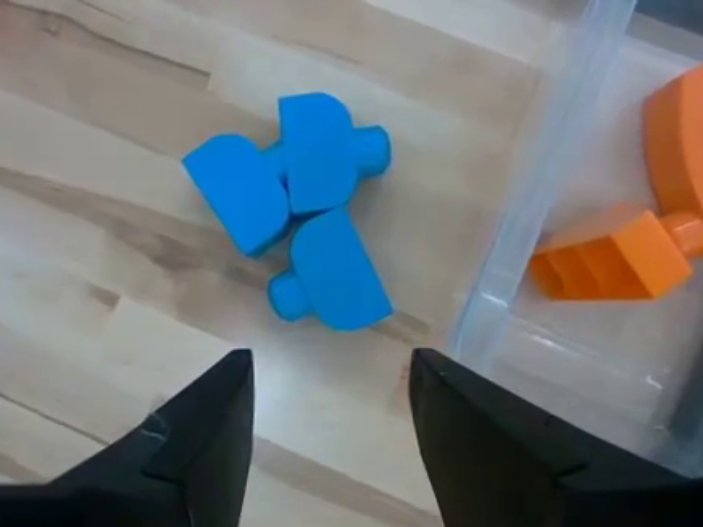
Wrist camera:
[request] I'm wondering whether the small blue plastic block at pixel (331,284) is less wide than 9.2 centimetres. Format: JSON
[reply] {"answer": true}
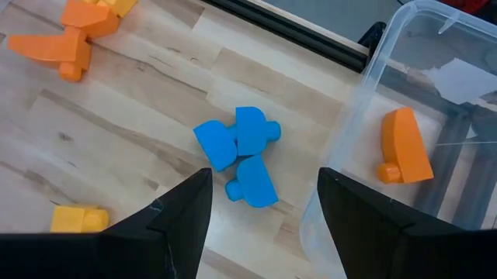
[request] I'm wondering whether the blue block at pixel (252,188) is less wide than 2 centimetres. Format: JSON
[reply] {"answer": false}
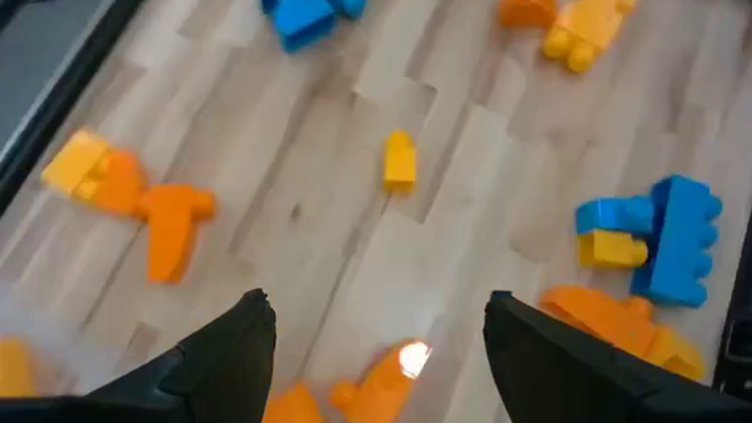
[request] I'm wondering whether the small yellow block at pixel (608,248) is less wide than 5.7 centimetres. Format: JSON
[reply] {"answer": true}
